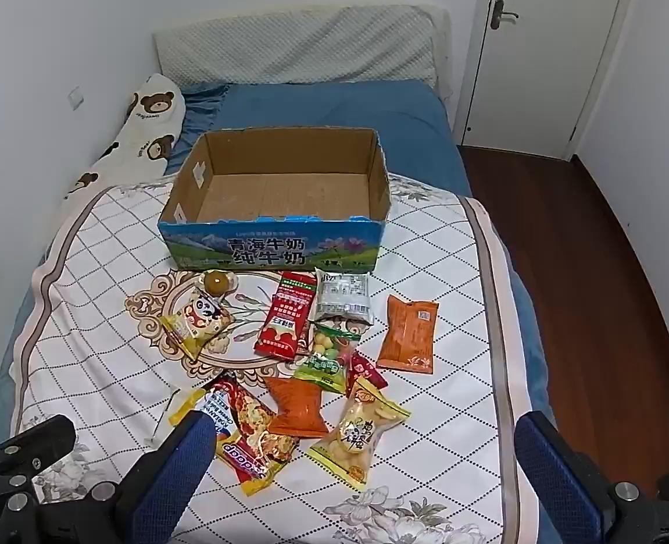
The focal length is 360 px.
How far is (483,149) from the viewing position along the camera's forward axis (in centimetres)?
209.8

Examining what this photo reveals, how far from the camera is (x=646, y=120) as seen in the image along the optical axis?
4.115ft

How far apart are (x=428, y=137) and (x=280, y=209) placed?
0.964 metres

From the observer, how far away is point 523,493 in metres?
0.344

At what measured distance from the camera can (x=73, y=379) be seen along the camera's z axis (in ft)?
1.537

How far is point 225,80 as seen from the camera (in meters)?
1.718

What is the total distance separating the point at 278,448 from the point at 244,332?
0.587 ft

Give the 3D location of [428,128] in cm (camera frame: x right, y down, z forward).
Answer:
(38.2, -61.6, 140.4)

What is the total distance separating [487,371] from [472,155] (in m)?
1.920

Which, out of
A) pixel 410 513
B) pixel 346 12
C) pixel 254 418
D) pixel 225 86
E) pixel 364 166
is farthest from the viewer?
pixel 225 86

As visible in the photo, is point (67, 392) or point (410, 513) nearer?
point (410, 513)

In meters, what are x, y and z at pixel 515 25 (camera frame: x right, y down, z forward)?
(0.917, -1.366, 1.418)

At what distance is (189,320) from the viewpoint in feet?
1.739

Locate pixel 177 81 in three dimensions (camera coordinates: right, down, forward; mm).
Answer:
(-901, -1093, 1693)

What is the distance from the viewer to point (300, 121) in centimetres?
146.4

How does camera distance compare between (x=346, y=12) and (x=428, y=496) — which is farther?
(x=346, y=12)

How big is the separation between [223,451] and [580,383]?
4.633 feet

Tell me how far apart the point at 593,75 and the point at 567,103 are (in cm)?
27.7

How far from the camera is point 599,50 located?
1.379 meters

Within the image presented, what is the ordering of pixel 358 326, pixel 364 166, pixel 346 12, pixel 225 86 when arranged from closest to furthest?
pixel 358 326
pixel 364 166
pixel 346 12
pixel 225 86

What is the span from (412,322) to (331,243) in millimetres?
166

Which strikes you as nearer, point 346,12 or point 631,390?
point 631,390

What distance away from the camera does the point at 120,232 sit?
60.3cm
